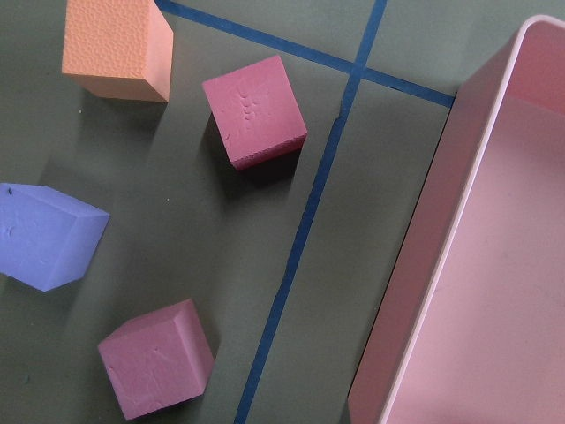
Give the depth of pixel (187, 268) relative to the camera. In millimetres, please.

Around 352 mm.

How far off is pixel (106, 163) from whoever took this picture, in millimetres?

Around 349 mm.

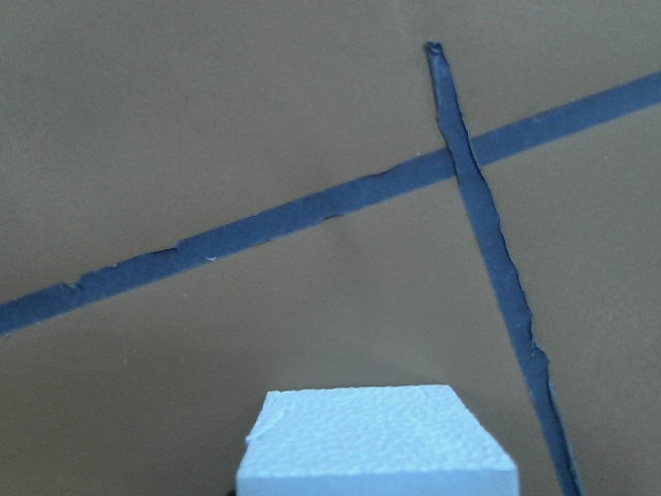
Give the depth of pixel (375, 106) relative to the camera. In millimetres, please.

Around 155 mm.

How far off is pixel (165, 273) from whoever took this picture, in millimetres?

Around 156 mm.

